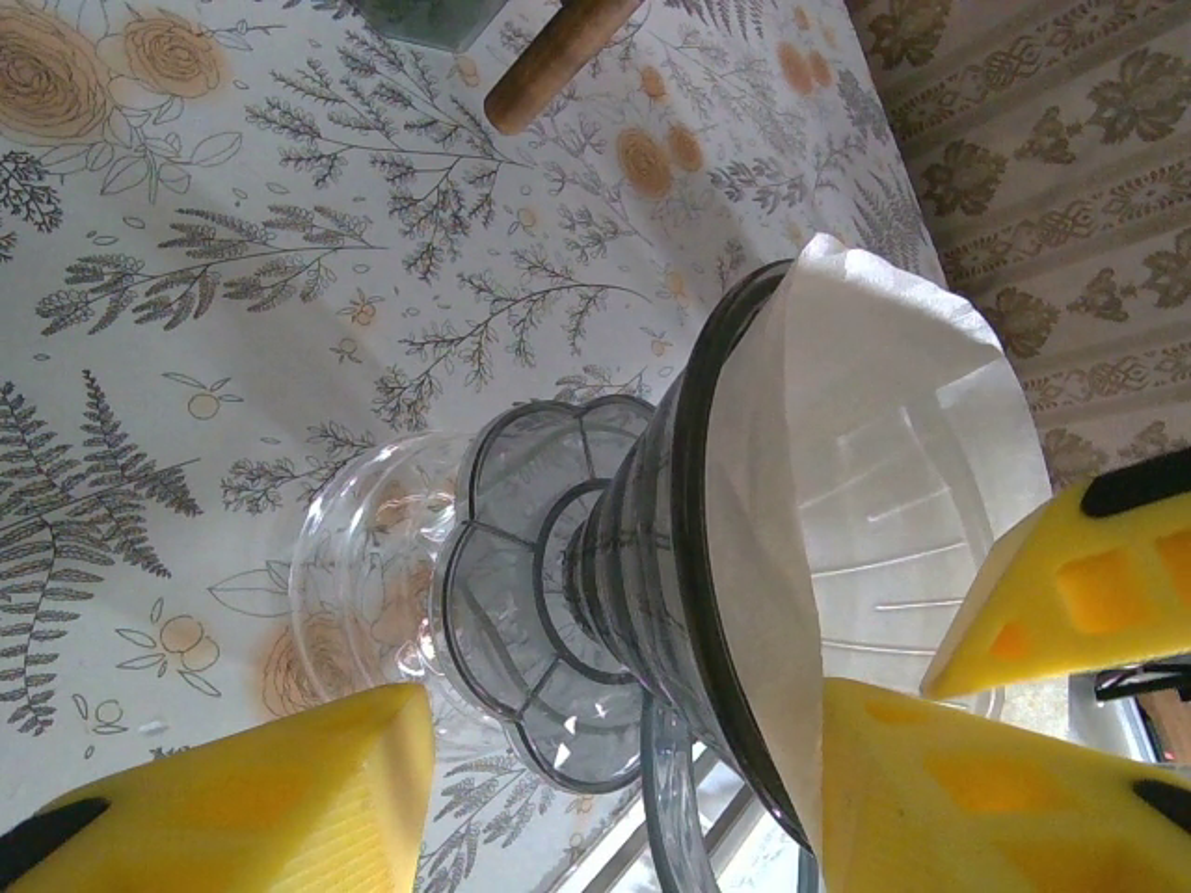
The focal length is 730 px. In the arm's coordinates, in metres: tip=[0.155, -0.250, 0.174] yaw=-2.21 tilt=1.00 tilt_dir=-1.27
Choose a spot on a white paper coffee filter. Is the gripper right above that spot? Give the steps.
White paper coffee filter: pixel (875, 454)
Where the gripper would land: (242, 690)
Offset right in the picture ≈ 0.083 m
Offset up in the picture ≈ 0.051 m
Picture right, in the arm's axes = (cos(yaw), sin(yaw)) = (cos(-2.21), sin(-2.21)) = (-0.597, -0.803)
Picture up, in the arm's axes = (-sin(yaw), cos(yaw)) = (0.803, -0.597)
Move = offset right * picture right + offset up * picture up = 0.083 * (-0.597, -0.803) + 0.051 * (0.803, -0.597) = (-0.009, -0.097) m
New position = tip + move = (0.155, -0.250) + (-0.009, -0.097) = (0.146, -0.347) m
Length of the move = sqrt((-0.009)^2 + (-0.097)^2) = 0.097 m
Lined up (within 0.02 m)? 0.097 >= 0.02, so no
